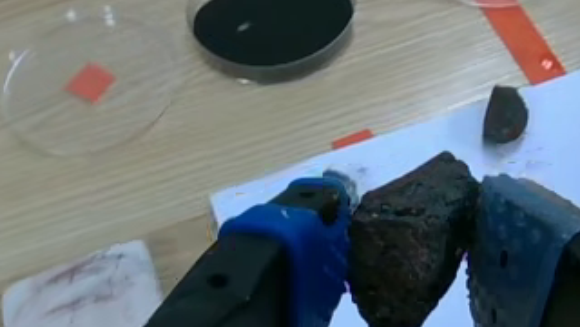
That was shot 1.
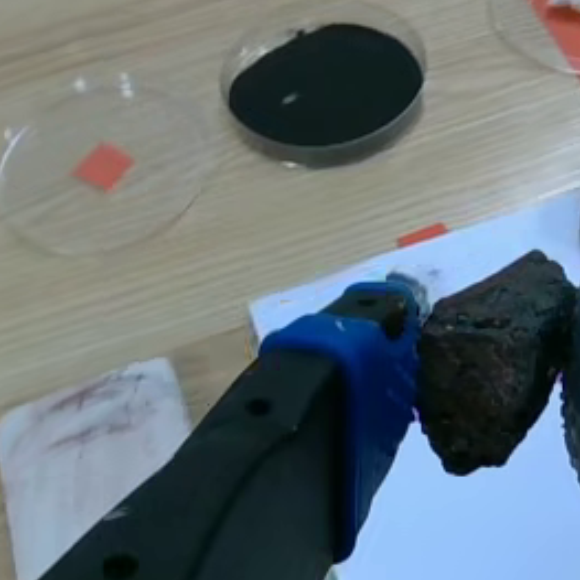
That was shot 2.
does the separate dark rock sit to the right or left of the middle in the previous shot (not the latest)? right
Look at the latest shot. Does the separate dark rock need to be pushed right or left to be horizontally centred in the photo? left
